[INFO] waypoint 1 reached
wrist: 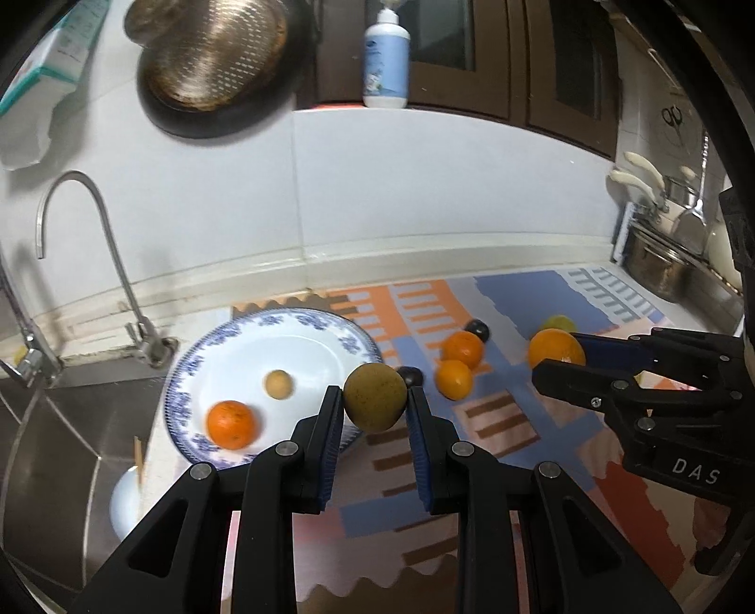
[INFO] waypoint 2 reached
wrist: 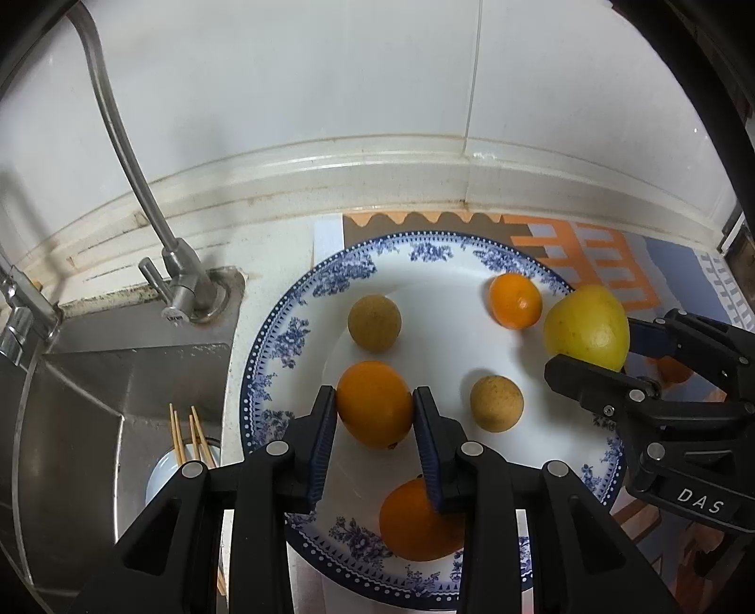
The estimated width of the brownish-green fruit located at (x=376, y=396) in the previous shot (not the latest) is 1.0 inches.
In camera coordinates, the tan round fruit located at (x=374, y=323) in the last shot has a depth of 5.5 inches.
